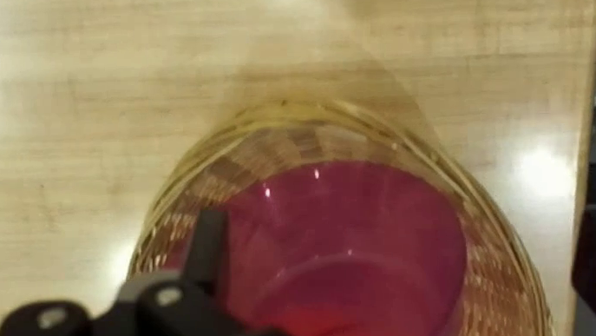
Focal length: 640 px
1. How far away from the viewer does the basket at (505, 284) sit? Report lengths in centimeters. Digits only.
25.9
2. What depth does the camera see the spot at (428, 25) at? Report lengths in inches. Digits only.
11.0
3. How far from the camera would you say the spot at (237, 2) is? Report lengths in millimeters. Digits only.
281
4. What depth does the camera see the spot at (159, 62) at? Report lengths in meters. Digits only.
0.293
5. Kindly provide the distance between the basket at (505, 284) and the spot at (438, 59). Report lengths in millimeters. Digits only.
101
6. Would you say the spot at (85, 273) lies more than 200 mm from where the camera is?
yep
